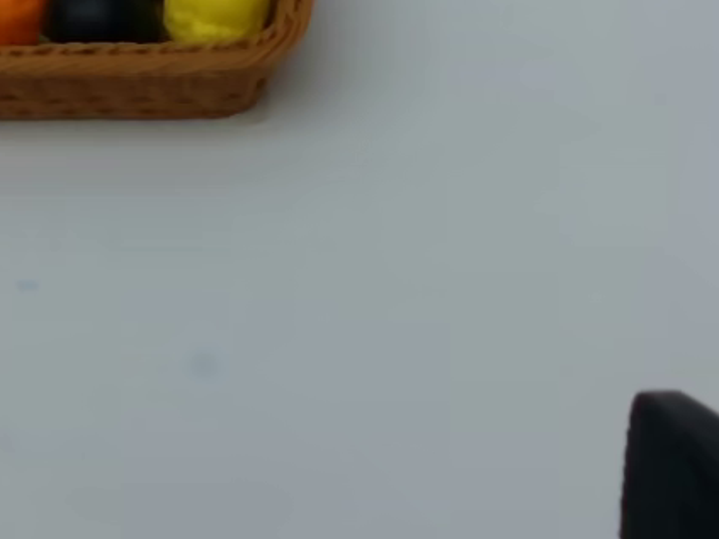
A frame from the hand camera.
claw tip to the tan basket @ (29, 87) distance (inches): 17
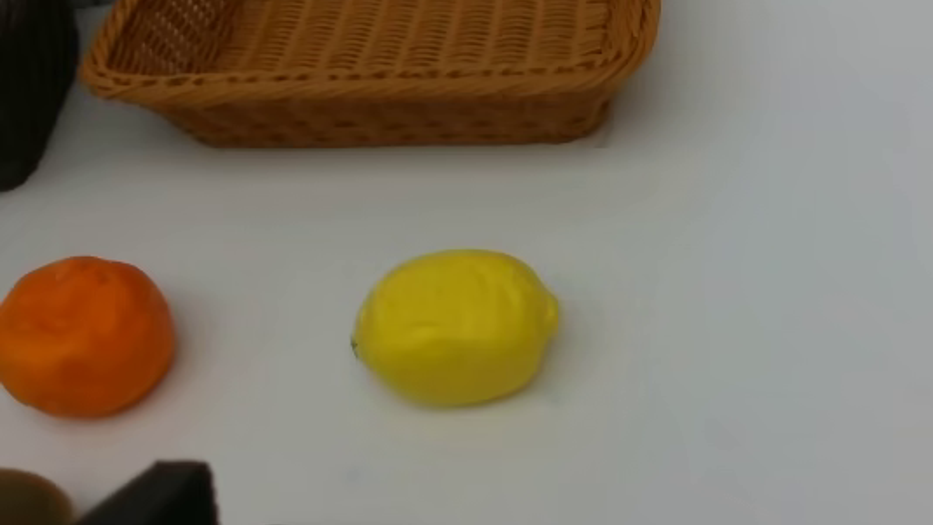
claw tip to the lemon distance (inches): 12
